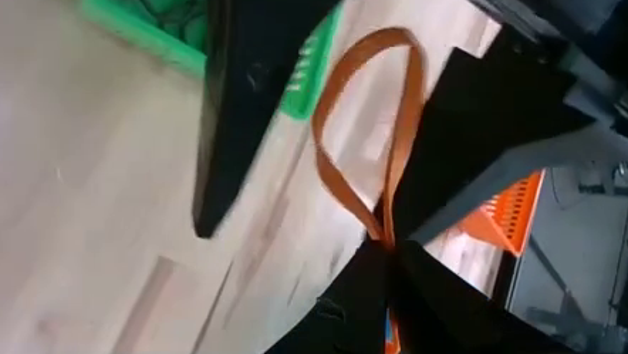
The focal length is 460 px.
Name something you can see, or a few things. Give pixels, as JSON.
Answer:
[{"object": "orange rubber band", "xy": [363, 132]}]

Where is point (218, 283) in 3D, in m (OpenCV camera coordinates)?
(-0.055, 0.062, 0.272)

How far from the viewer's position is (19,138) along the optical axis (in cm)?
20.2

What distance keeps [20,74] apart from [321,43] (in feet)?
0.442

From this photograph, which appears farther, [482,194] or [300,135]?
[300,135]

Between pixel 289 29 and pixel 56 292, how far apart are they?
183 millimetres

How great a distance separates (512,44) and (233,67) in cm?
8.4

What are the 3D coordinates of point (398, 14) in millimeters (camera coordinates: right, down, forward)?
(70, -133, 379)

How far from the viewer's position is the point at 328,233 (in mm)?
334

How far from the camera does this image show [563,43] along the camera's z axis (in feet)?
0.379

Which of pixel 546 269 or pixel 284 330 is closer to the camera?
pixel 284 330

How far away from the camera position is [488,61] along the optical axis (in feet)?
0.445

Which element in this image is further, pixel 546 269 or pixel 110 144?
pixel 546 269

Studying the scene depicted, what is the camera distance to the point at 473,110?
132 mm

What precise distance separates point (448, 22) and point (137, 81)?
30.9cm

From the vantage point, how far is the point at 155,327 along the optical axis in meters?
0.247

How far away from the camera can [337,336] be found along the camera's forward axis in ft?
0.207

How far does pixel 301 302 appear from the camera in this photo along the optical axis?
1.046 ft
